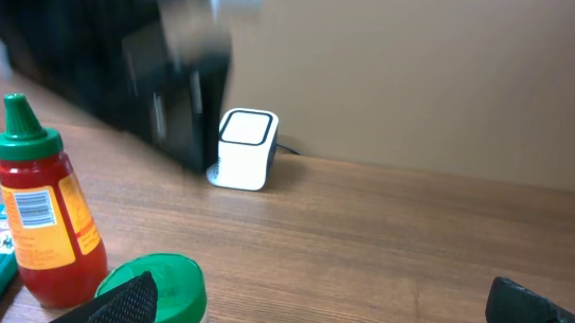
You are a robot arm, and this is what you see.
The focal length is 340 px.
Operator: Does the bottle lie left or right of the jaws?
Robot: left
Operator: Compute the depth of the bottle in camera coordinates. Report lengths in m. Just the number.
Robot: 0.273
